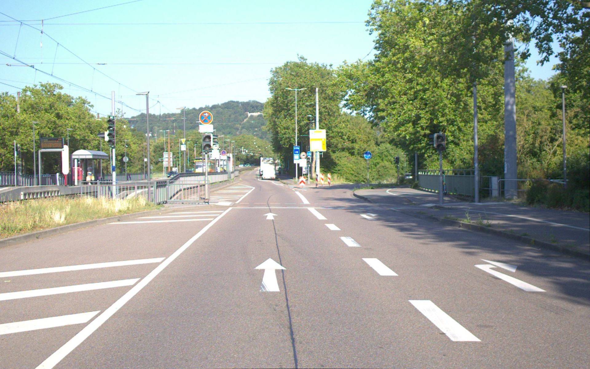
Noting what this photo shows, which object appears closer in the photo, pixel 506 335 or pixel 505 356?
pixel 505 356

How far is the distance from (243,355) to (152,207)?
26.3 meters

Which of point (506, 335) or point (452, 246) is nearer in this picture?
point (506, 335)

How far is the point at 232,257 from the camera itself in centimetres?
1788

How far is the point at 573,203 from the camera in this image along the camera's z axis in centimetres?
3363

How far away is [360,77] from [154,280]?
61.3 meters

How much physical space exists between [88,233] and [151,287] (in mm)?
10140

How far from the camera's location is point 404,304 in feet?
39.1

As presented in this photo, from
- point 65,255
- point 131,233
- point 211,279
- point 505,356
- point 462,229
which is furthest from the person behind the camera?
point 462,229

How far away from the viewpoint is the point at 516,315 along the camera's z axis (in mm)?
11106

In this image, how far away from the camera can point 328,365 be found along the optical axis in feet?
26.9

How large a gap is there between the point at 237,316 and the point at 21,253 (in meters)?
8.25

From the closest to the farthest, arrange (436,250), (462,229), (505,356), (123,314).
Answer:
(505,356) < (123,314) < (436,250) < (462,229)

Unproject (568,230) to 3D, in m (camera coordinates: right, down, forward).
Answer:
(5.99, 1.07, 22.96)

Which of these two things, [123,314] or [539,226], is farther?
[539,226]

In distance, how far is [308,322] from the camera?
416 inches

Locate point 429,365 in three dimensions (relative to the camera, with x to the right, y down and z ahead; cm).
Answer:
(106, 143, 819)

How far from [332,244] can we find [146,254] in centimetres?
431

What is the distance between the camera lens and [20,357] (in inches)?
330

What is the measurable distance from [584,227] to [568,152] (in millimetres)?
23723

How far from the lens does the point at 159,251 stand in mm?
19097

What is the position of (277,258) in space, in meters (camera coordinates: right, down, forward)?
(-0.25, 1.30, 17.68)

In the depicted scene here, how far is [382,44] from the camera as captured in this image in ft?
253
